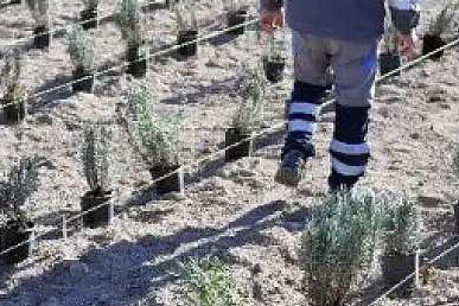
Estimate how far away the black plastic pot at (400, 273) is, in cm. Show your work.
Edges: (400, 251), (400, 296)
Physical size ≈ 19.8 cm
Apparent size = 296 − 251 = 45 px
Focal length ≈ 1340 px
Distance = focal length × physical size ÷ apparent size = 1340 × 19.8 ÷ 45 = 589.6 cm
